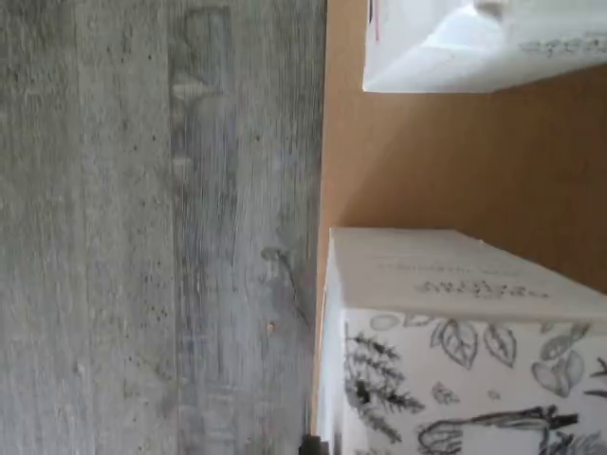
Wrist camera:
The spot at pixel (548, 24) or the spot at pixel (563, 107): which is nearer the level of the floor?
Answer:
The spot at pixel (563, 107)
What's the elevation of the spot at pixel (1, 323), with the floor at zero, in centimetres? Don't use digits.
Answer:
Zero centimetres
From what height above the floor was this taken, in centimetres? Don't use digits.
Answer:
Thirty-seven centimetres
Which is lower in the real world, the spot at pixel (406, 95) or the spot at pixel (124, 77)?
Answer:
The spot at pixel (124, 77)
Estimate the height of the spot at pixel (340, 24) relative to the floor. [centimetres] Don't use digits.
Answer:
Seven centimetres
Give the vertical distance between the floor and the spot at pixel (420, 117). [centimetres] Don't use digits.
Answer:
Seven centimetres
